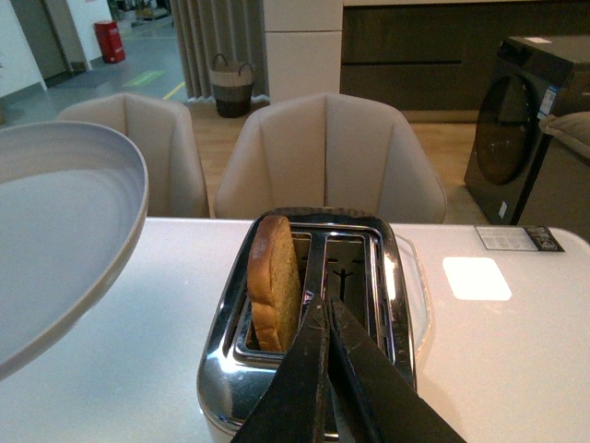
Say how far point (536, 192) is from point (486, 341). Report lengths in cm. About 138.6 cm, straight-line.
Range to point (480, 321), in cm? About 51.6 cm from the camera.
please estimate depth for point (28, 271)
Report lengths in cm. Approximately 20.2 cm.
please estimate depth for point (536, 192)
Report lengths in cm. Estimated at 158.1 cm.
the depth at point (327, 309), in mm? Somewhere near 92 mm.
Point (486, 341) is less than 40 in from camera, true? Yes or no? yes
